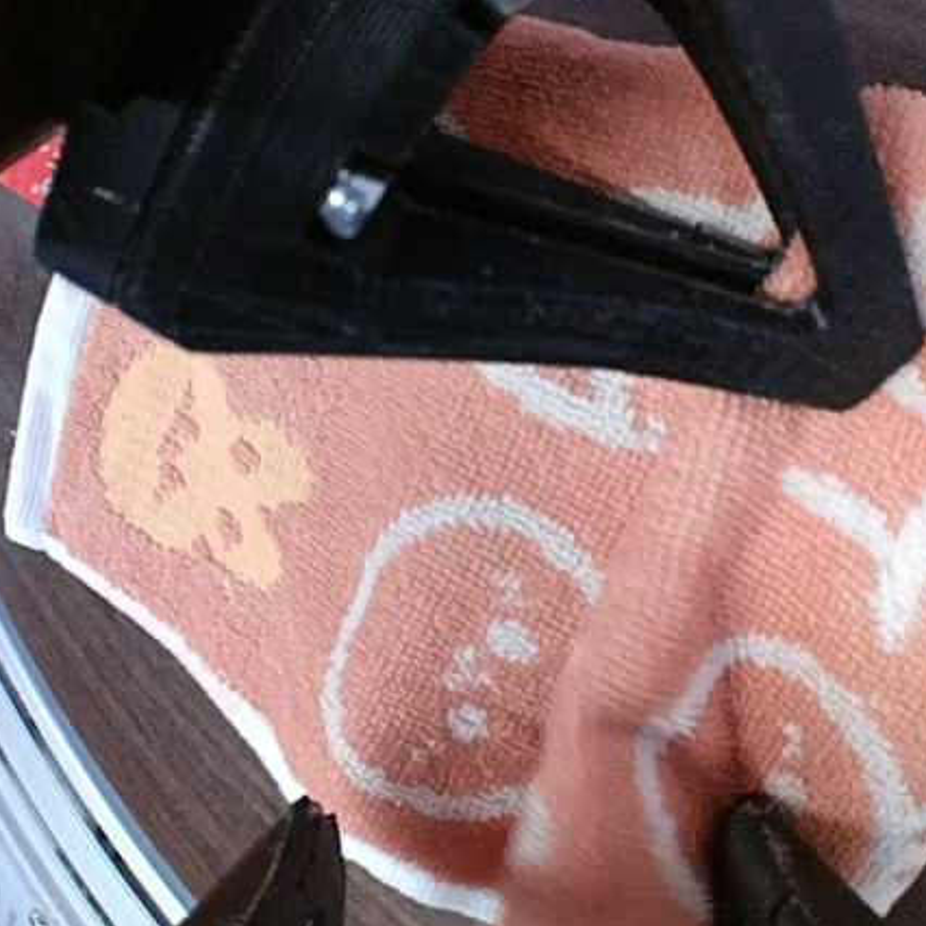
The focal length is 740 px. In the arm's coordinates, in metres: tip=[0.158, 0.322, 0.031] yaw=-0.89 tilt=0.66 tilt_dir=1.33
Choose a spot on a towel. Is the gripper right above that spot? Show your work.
Towel: at (440, 579)
Going straight down, the gripper lands at: (527, 838)
Offset right in the picture: about -0.007 m
Offset up in the picture: about 0.037 m
Picture right, in the arm's axes = (cos(yaw), sin(yaw)) = (cos(-0.89), sin(-0.89)) = (0.629, -0.777)
Picture up, in the arm's axes = (-sin(yaw), cos(yaw)) = (0.777, 0.629)
Move = offset right * picture right + offset up * picture up = -0.007 * (0.629, -0.777) + 0.037 * (0.777, 0.629) = (0.024, 0.029) m
Target = tip + move = (0.158, 0.322) + (0.024, 0.029) = (0.182, 0.351) m
Distance to move = sqrt(0.024^2 + 0.029^2) = 0.038 m
Lined up (within 0.02 m)? 0.038 >= 0.02, so no
